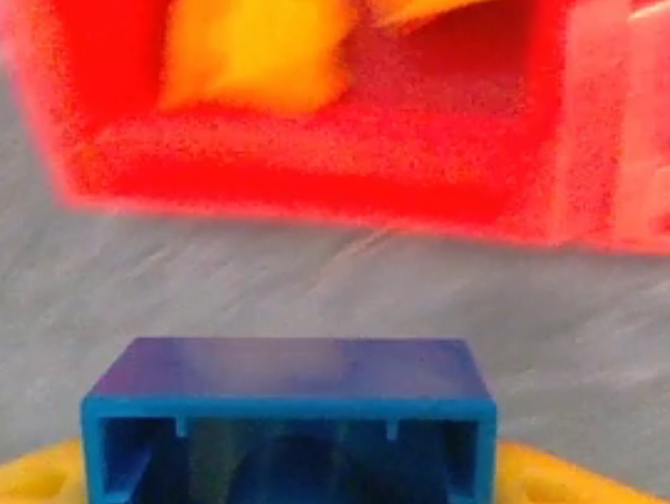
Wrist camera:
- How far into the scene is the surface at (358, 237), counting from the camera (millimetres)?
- Depth: 250 millimetres.
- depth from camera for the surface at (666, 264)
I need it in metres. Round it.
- 0.24 metres.
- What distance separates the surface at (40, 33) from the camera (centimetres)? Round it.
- Somewhere near 20 centimetres.
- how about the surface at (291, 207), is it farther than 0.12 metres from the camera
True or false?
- True
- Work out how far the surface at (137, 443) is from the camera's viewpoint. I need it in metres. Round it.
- Around 0.08 metres.
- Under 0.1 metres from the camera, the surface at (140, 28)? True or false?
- False
